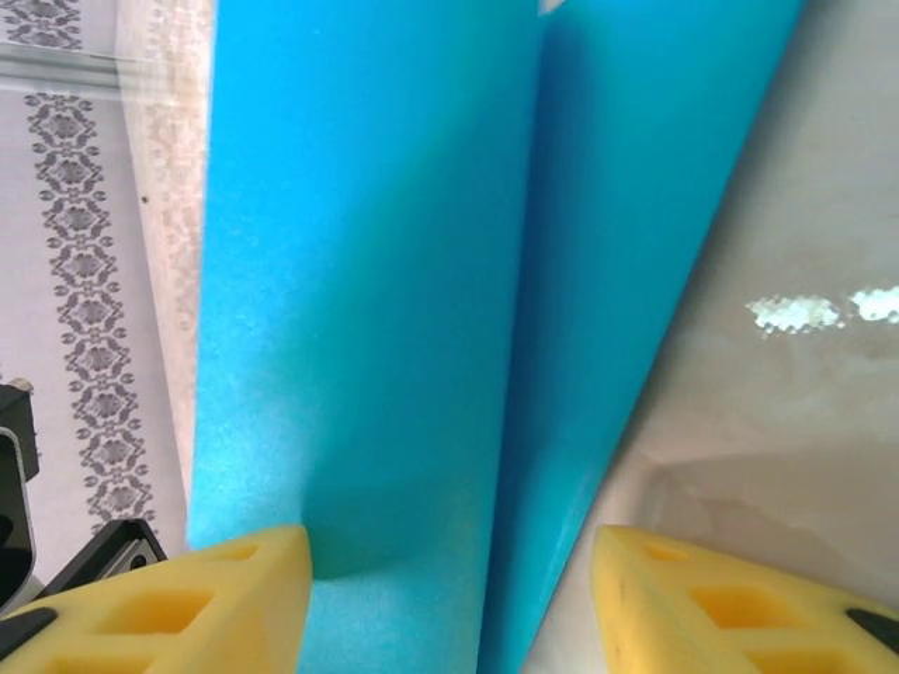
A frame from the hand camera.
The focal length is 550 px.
Operator: The thin bright blue paper sheet at (370, 143) within 40 millimeters of the fingers' ends?
1: Yes
2: No
Robot: 2
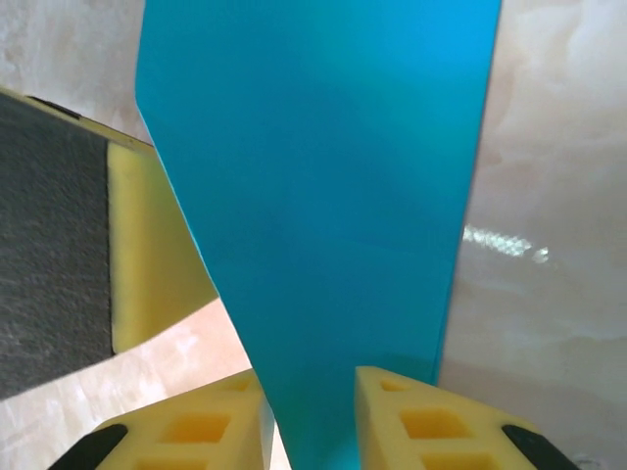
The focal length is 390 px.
Operator: The thin bright blue paper sheet at (314, 126) within 150 millimeters of the fingers' ends?
1: No
2: Yes
Robot: 2
